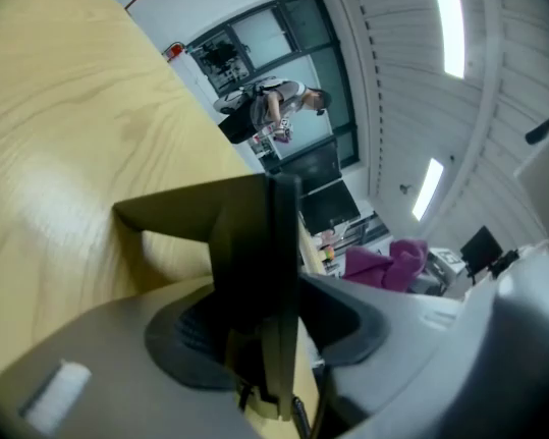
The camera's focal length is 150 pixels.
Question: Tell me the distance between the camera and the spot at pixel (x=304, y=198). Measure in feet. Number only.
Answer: 4.2

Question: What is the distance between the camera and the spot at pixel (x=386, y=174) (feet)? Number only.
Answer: 9.5

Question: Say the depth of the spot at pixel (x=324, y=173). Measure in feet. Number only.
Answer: 3.7

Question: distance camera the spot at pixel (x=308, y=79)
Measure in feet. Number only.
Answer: 6.1

